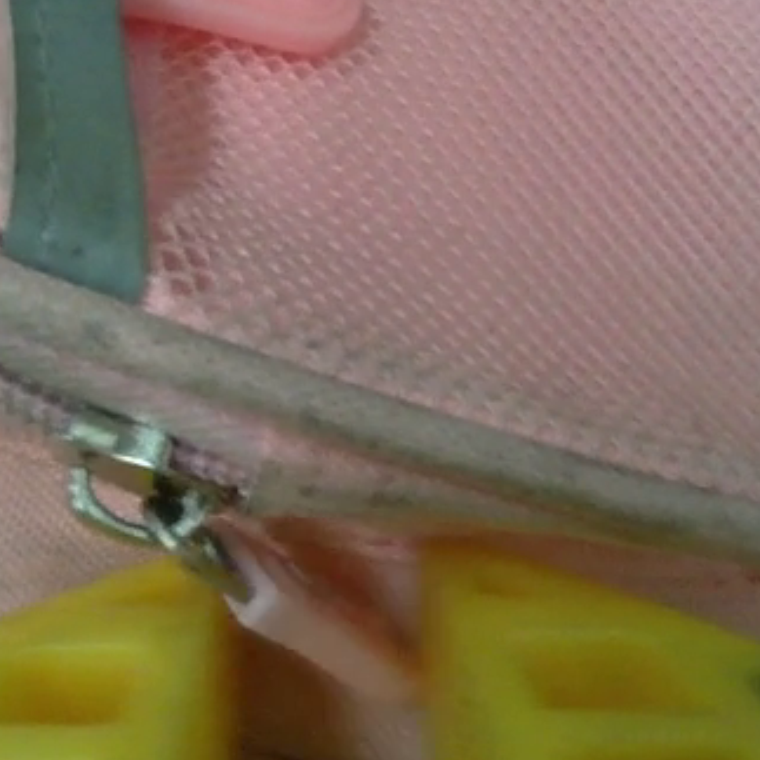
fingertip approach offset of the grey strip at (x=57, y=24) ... 0.9 cm
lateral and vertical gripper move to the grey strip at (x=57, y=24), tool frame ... left by 2.2 cm / up by 5.4 cm
